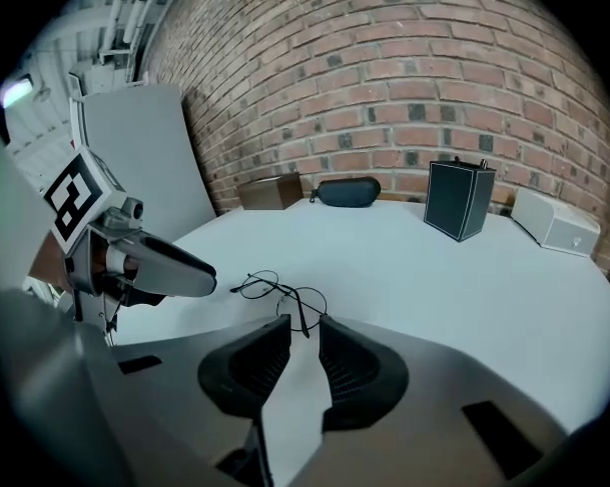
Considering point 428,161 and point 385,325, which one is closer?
point 385,325

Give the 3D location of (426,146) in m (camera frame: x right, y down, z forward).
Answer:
(0.298, -0.238, 0.274)

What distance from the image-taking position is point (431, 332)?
102 mm

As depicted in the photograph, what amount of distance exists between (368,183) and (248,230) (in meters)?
0.314

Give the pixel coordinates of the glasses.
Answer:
[285,290]

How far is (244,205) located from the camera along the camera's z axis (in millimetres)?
538

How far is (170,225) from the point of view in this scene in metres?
0.605

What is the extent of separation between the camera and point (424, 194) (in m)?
0.337

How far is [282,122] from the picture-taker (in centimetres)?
41.5

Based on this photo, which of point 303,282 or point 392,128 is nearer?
point 303,282

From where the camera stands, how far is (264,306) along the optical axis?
0.558 feet

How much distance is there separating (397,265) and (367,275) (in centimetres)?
4.5

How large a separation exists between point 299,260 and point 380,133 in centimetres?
37.7

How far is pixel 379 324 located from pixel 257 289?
5.99 inches

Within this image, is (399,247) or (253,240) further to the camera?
(253,240)

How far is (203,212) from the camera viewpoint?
75.2cm

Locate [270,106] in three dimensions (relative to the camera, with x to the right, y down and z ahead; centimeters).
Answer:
(-11.4, -46.1, 39.7)

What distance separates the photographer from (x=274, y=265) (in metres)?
0.235
